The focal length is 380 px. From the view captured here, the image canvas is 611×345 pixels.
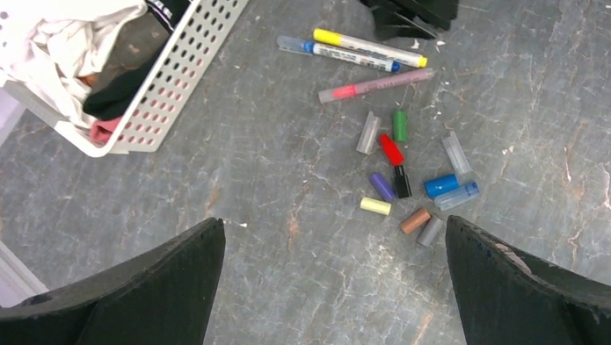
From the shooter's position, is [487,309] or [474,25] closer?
[487,309]

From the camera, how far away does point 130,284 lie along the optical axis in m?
0.087

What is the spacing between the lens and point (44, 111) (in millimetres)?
401

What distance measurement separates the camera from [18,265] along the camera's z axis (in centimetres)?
51.1

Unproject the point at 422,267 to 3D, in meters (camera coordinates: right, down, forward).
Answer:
(0.119, 0.097, 0.376)

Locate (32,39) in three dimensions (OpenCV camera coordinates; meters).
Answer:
(-0.264, -0.130, 0.392)

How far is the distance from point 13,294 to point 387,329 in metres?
0.482

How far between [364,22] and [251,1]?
132 millimetres

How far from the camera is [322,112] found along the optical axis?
410 millimetres

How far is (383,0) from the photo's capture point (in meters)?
0.278

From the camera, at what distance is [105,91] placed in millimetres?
368

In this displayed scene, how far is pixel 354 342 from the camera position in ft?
1.286

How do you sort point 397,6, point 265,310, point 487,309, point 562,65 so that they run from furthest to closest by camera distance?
point 265,310 → point 562,65 → point 397,6 → point 487,309

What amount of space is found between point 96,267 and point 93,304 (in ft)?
1.529

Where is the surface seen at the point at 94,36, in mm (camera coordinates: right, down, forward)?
(-203, -132, 386)

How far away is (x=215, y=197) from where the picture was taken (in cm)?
44.0

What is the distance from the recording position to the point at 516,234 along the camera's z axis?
1.158 feet

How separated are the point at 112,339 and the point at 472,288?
97 mm

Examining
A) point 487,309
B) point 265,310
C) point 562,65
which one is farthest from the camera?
point 265,310

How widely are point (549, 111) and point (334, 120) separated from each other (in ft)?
0.701

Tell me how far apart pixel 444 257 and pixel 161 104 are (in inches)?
13.08

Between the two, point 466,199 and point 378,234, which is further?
point 378,234

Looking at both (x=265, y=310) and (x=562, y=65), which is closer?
(x=562, y=65)
